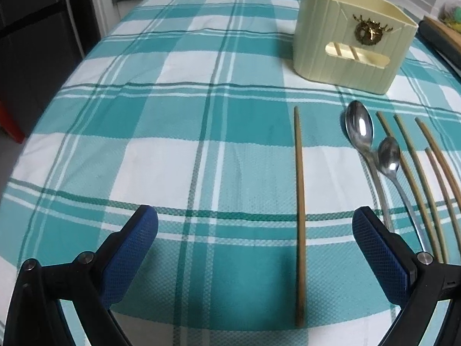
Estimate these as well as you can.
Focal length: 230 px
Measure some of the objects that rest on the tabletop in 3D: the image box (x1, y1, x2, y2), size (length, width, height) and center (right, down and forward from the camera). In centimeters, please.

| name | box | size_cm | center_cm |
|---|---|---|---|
| silver spoon | [378, 137, 432, 254] | [13.1, 2.9, 2.3] | [18.1, 2.9, 18.4] |

